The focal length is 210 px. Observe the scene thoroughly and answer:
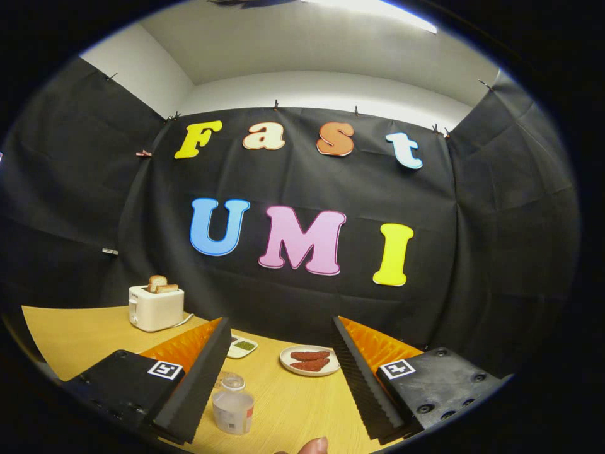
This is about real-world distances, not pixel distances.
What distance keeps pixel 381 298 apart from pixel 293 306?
35.6cm

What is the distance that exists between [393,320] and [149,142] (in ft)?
6.17

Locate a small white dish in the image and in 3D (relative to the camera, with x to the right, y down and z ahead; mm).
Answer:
[241, 347], at (-169, 397, 482)

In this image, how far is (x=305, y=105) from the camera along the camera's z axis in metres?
1.07

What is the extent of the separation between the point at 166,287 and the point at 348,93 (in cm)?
159.4

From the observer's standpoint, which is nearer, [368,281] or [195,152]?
[368,281]

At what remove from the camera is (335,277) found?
2.578 feet

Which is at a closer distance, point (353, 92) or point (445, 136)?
point (445, 136)

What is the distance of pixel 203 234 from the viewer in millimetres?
888

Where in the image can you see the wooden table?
(85, 333)

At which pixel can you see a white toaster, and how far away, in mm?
[155, 307], 490 mm

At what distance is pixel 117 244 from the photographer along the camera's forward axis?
0.89m

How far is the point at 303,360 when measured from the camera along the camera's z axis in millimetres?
464

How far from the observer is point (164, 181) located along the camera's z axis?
38.97 inches

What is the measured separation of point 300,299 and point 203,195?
0.73 metres

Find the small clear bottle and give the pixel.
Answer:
[232,404]

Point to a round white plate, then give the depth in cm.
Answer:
(310, 362), 44.5 cm

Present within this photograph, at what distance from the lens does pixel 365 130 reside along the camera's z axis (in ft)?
3.14

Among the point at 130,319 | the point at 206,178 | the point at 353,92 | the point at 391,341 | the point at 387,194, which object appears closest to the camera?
the point at 391,341

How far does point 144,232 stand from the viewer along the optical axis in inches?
37.32

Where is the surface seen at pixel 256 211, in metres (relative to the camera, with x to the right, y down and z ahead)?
(-0.199, -0.079, 0.887)

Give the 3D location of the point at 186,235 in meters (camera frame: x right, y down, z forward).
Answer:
(-0.562, 0.043, 0.896)
